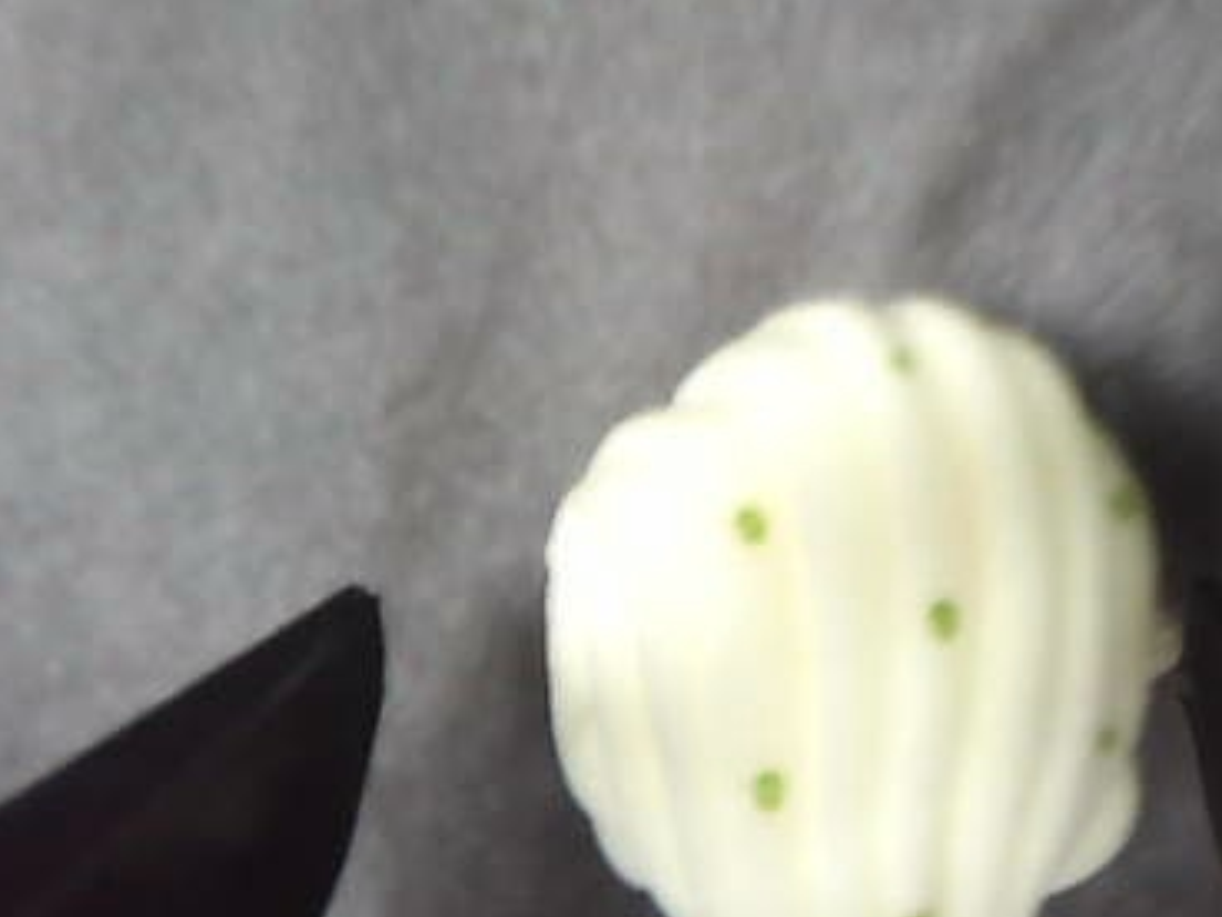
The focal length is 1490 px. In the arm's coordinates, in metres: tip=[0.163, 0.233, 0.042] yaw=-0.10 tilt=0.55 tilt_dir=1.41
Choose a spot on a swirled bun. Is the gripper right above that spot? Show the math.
Swirled bun: pixel (851, 629)
Going straight down, the gripper lands at: (795, 634)
Gap right in the image ≈ 0.004 m
Gap up in the image ≈ 0.001 m
Image right, in the arm's axes = (cos(yaw), sin(yaw)) = (cos(-0.10), sin(-0.10)) = (0.995, -0.100)
Image up, in the arm's axes = (-sin(yaw), cos(yaw)) = (0.100, 0.995)
Move = gap right × image right + gap up × image up = 0.004 × (0.995, -0.100) + 0.001 × (0.100, 0.995) = (0.004, 0.001) m
Target = tip + move = (0.163, 0.233) + (0.004, 0.001) = (0.167, 0.234) m
Distance to move = √(0.004² + 0.001²) = 0.004 m
Lined up (within 0.02 m)? 0.004 < 0.02, so yes
